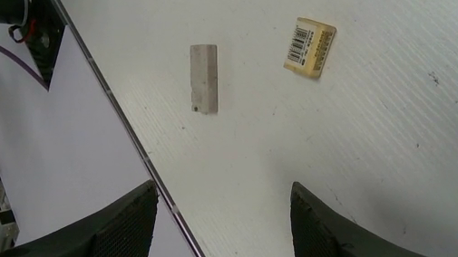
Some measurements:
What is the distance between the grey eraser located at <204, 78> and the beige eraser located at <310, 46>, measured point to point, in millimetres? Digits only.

98

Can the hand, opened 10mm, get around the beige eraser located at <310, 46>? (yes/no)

No

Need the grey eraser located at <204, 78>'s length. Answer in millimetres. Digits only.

54

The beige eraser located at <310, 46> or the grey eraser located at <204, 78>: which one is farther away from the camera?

grey eraser

